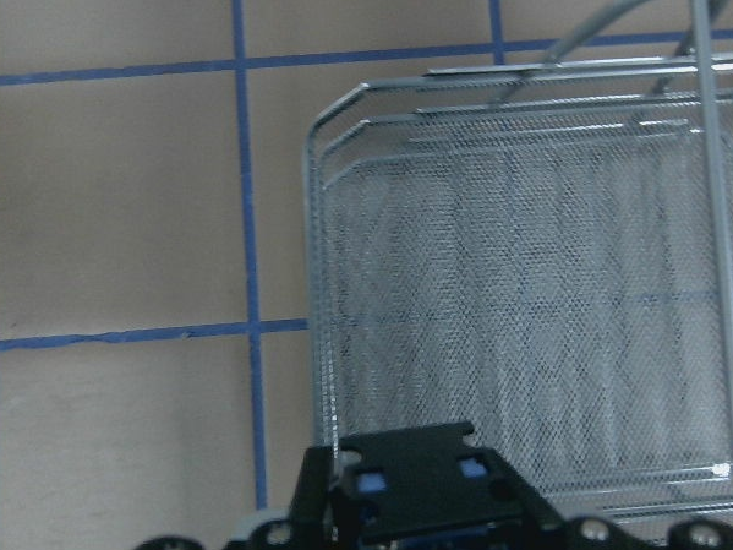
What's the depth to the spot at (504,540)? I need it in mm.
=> 120 millimeters
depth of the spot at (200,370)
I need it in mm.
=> 494 millimeters
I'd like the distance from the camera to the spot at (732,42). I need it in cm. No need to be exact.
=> 52 centimeters
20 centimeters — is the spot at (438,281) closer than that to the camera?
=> no
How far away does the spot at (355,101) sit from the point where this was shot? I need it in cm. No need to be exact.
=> 33 centimeters
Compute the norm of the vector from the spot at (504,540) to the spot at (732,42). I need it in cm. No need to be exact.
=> 57 centimeters
